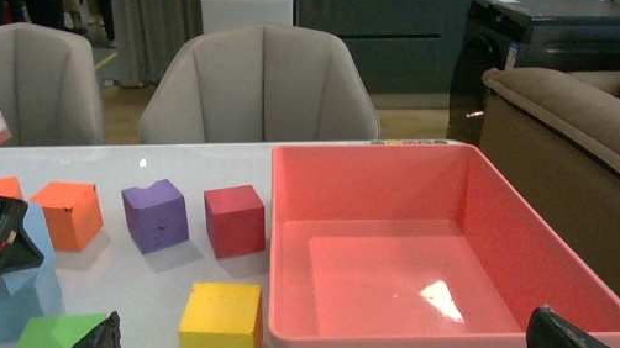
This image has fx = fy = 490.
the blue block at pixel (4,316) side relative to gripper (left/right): left
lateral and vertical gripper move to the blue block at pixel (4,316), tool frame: left 24 centimeters; down 23 centimeters
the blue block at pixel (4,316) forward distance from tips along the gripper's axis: 26 centimeters
